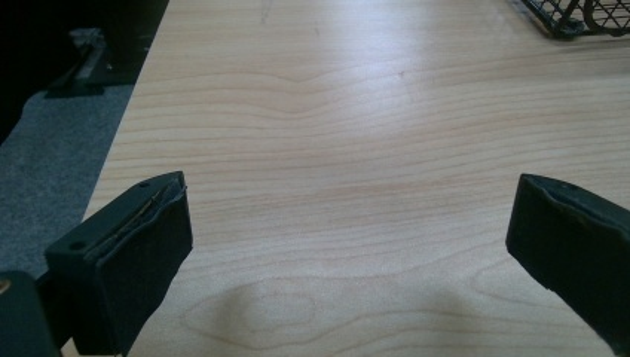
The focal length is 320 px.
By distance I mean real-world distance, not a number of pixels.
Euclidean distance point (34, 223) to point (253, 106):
1.168 m.
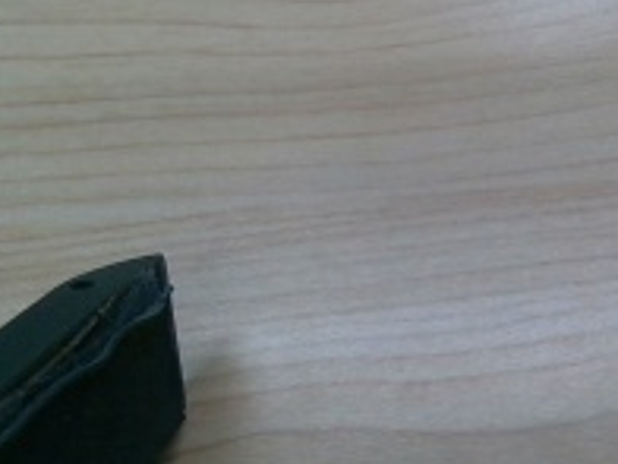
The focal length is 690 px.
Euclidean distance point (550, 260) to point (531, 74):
0.038 m.
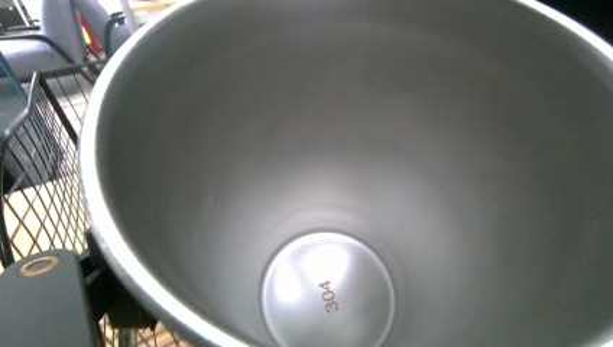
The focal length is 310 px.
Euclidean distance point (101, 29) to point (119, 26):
0.147 m.
